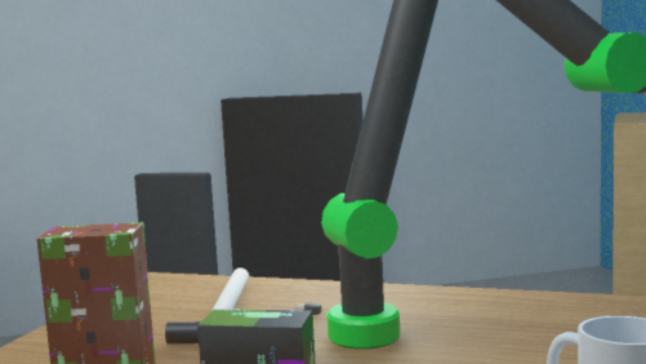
- the box at x=257, y=349 depth: 92.9 cm.
- point x=319, y=346 z-depth: 105.8 cm.
- point x=441, y=337 vs point x=152, y=211 nearer: Point x=441, y=337.
- camera depth of point x=70, y=296: 91.9 cm.
- line length the box at x=257, y=349 to point x=67, y=280: 21.3 cm.
- farthest of point x=513, y=298 and point x=67, y=280: Point x=513, y=298.
- d(point x=245, y=362, point x=513, y=298): 44.2 cm.
- distance from camera to point x=245, y=362: 93.4 cm.
